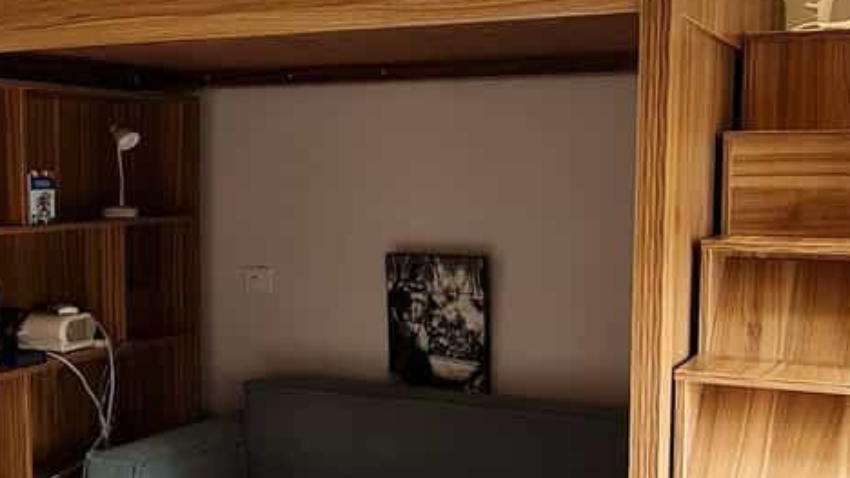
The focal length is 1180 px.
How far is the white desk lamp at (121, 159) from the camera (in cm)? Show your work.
Edge pixels: (127, 127), (121, 218)
Real size ≈ 28.8 cm
Size in the image = √((127 − 121)² + (218 − 127)²) = 91 px
Distance = focal length × real size ÷ size in the image = 1180 × 28.8 ÷ 91 = 373.5 cm
